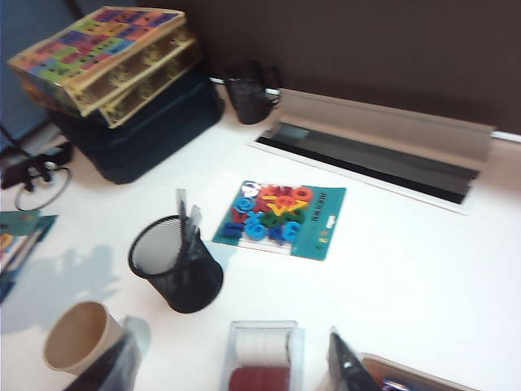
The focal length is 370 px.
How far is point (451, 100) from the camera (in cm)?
53.8
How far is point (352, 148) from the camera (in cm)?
62.0
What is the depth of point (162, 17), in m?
0.72
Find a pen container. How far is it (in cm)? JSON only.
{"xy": [175, 270], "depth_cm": 41.4}
